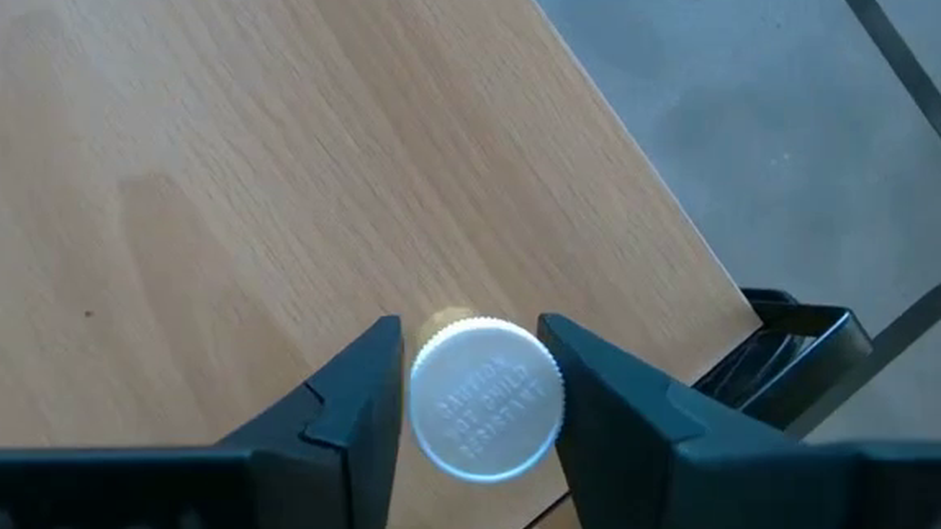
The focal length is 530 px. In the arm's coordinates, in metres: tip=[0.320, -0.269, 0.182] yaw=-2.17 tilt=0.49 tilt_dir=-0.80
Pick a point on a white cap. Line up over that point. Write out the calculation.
White cap: pixel (486, 400)
Spot straight below the gripper: (477, 336)
Offset right in the image ≈ -0.003 m
Offset up in the image ≈ -0.008 m
Image right, in the arm's axes = (cos(yaw), sin(yaw)) = (cos(-2.17), sin(-2.17)) = (-0.564, -0.826)
Image up, in the arm's axes = (-sin(yaw), cos(yaw)) = (0.826, -0.564)
Move = offset right * image right + offset up * image up = -0.003 * (-0.564, -0.826) + (-0.008) * (0.826, -0.564) = (-0.005, 0.007) m
Target = tip + move = (0.320, -0.269) + (-0.005, 0.007) = (0.315, -0.262) m
Distance to move = sqrt((-0.005)^2 + 0.007^2) = 0.009 m
Lined up to begin with (within 0.02 m)? 0.009 < 0.02, so yes
